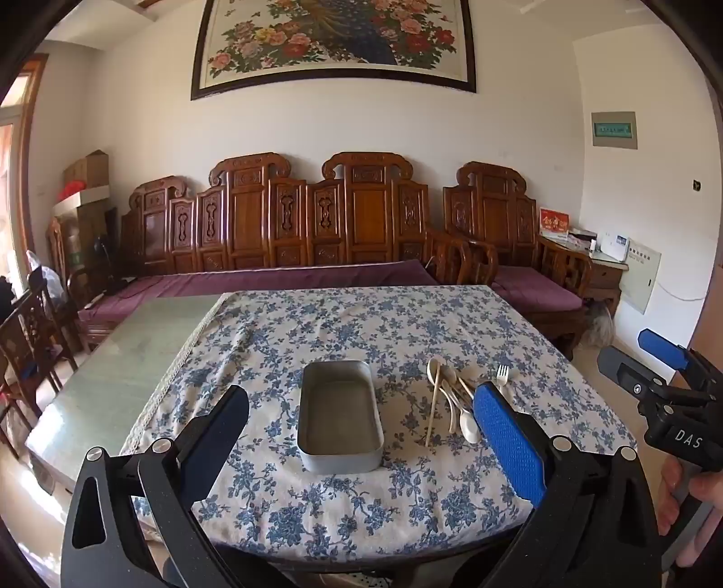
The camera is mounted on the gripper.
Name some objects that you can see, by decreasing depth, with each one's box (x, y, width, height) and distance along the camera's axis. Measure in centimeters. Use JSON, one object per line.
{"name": "carved wooden sofa", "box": [444, 161, 148, 197], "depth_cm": 153.5}
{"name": "carved wooden sofa", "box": [68, 152, 405, 192], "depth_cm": 148.5}
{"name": "silver spoon", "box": [427, 357, 30, 77], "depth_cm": 53.6}
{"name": "silver fork", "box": [495, 364, 21, 45], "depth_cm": 52.6}
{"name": "gray metal box", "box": [297, 360, 87, 114], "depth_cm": 42.9}
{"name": "silver spoon", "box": [442, 380, 40, 64], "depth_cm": 40.2}
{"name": "floral tablecloth", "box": [124, 286, 510, 277], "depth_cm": 31.6}

